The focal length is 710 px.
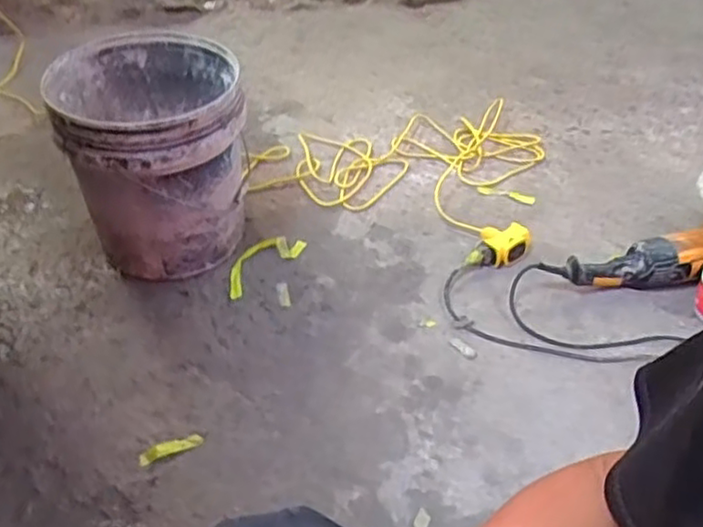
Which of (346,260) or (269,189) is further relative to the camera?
(269,189)

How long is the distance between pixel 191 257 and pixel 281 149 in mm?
367

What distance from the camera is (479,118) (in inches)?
62.96

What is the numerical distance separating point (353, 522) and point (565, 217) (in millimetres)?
714

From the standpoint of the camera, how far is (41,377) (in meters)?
1.05

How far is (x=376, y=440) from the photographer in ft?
3.24

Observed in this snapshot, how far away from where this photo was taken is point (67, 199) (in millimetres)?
1309

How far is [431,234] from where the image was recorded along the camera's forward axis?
1.28 meters

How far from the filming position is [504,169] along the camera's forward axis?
143.4 centimetres

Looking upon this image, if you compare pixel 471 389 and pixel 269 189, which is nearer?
pixel 471 389

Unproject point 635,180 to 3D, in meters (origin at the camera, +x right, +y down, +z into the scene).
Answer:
(0.582, -0.171, 1.424)

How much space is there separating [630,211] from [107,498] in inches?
40.18

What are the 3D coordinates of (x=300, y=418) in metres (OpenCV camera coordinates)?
(-0.073, 0.222, 1.011)

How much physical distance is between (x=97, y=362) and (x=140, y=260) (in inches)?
7.22

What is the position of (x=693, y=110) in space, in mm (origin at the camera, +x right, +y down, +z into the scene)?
(804, -359, 1633)

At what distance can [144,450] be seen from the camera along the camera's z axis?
3.173 ft

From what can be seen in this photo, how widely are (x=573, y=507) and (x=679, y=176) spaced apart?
3.929 ft

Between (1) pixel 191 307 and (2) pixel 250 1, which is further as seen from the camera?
(2) pixel 250 1

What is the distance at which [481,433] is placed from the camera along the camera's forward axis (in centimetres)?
98.2

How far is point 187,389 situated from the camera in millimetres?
1042

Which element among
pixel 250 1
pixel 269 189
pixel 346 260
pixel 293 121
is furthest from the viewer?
pixel 250 1

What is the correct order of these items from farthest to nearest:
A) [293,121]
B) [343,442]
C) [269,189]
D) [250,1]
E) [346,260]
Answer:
[250,1] → [293,121] → [269,189] → [346,260] → [343,442]

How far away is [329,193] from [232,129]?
1.098 ft
